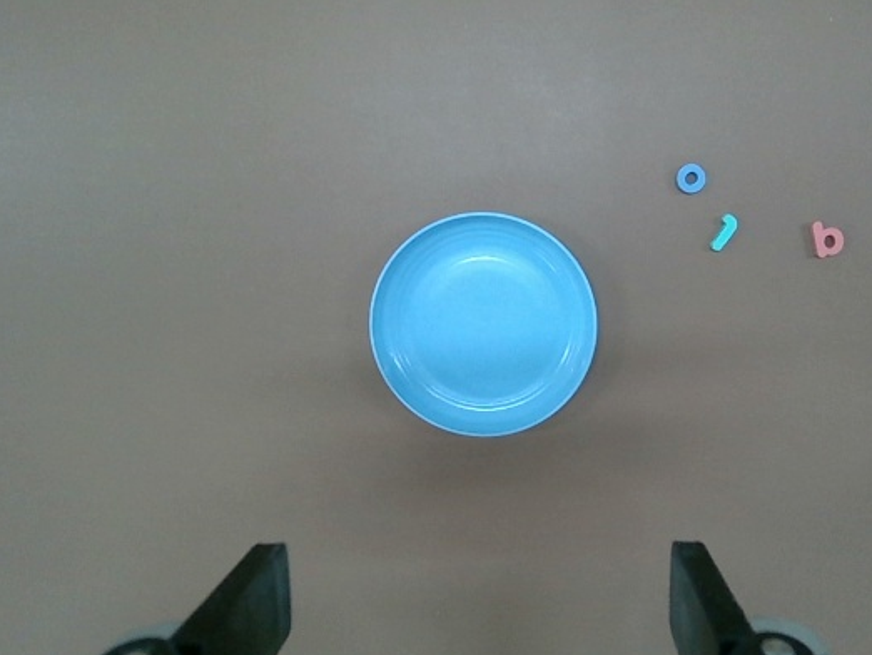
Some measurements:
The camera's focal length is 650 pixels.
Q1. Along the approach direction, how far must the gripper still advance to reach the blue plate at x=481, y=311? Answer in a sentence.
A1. The remaining forward travel before the fingers are even with the blue plate at x=481, y=311 is 42.1 cm.

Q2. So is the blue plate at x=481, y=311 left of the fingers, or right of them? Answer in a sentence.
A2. Relative to the end effector, the blue plate at x=481, y=311 falls on the left.

